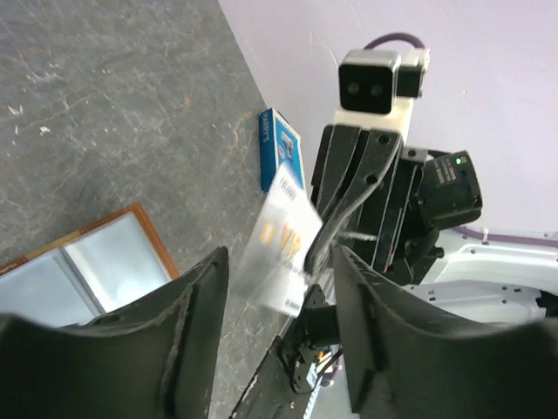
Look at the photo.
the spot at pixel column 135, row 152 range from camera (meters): 0.39
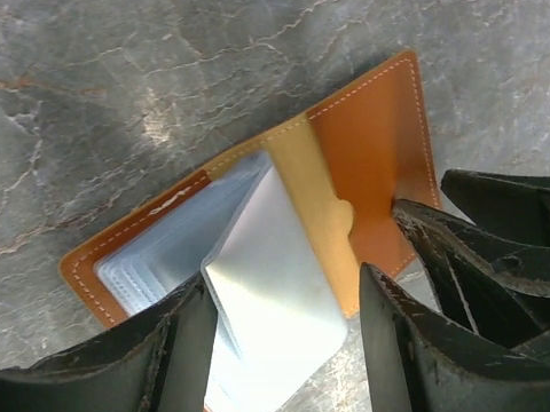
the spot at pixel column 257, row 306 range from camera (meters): 0.16
